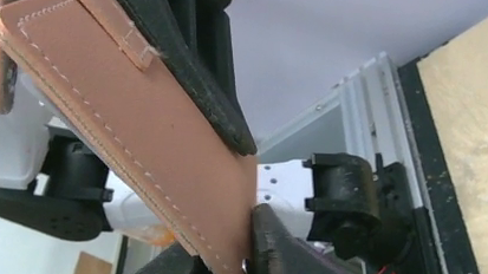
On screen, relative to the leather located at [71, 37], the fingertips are lower.
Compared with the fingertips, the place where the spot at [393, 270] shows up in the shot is lower.
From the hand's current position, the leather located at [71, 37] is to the left.
